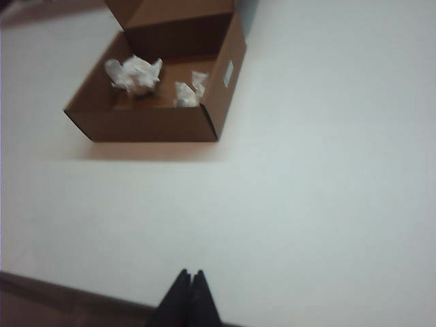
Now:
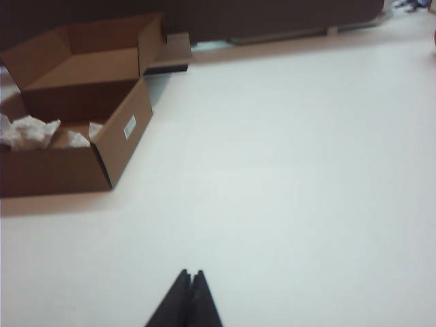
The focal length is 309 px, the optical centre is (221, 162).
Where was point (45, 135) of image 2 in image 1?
[154, 81]
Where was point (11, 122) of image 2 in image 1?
[122, 65]
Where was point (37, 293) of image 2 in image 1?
[171, 232]
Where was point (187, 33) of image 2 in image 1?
out of view
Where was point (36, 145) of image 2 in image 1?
[147, 90]
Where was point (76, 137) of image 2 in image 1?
[182, 88]
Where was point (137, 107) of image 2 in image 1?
[233, 49]
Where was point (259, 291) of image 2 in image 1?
[353, 259]
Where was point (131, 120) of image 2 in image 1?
[229, 66]
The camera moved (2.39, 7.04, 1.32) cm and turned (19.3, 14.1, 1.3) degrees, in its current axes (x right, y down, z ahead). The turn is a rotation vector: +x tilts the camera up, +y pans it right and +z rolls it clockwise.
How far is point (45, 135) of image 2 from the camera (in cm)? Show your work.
Match in image 1: (154, 81)
Lens distortion: small
With the camera's turn undone = (154, 81) rotated by (-19.3, -14.1, -1.3) degrees = (70, 188)
Shift in y = 188 - 135 = 53 px
Pixels from centre = 188 - 162 = 26 px
Depth = (focal length × move down - pixels from centre × move ahead) / shift = (309 × 7.04 - 26 × 1.32) / 53 = (2175.36 - 34.32) / 53 = 2141.04 / 53 = 40.4 cm
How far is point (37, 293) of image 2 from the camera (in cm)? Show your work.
Match in image 1: (171, 232)
Lens distortion: small
With the camera's turn undone = (171, 232) rotated by (-19.3, -14.1, -1.3) degrees = (75, 370)
Shift in y = 370 - 293 = 77 px
Pixels from centre = 370 - 162 = 208 px
Depth = (focal length × move down - pixels from centre × move ahead) / shift = (309 × 7.04 - 208 × 1.32) / 77 = (2175.36 - 274.56) / 77 = 1900.8 / 77 = 24.7 cm
